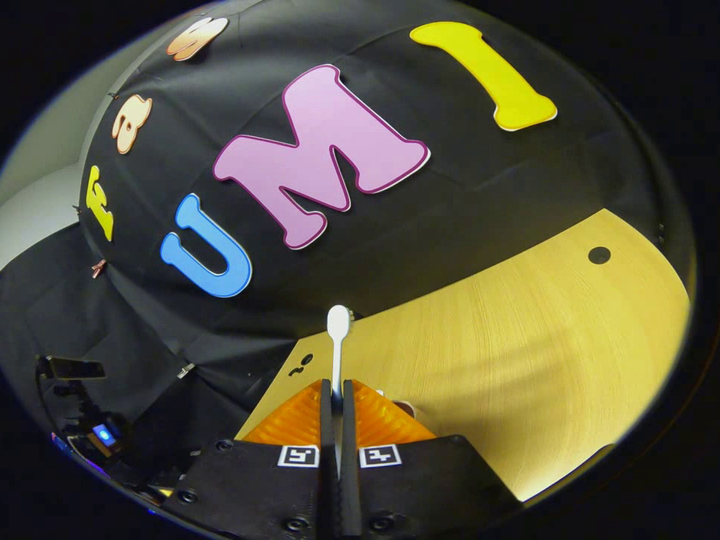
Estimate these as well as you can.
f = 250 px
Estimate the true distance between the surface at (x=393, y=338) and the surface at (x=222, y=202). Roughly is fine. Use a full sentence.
The segment joining the surface at (x=393, y=338) and the surface at (x=222, y=202) has a length of 54 cm.
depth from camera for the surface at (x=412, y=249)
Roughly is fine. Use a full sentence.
Along the camera's viewing axis, the surface at (x=412, y=249) is 50 cm out.
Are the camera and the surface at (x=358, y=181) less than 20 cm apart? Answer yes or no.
No.
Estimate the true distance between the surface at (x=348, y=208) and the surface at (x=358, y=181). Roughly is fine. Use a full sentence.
The surface at (x=358, y=181) lies at a distance from the surface at (x=348, y=208) of about 6 cm.
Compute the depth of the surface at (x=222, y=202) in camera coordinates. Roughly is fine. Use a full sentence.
In this image, the depth of the surface at (x=222, y=202) is roughly 46 cm.
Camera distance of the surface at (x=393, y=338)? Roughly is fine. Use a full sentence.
The surface at (x=393, y=338) appears at a camera distance of 56 cm.
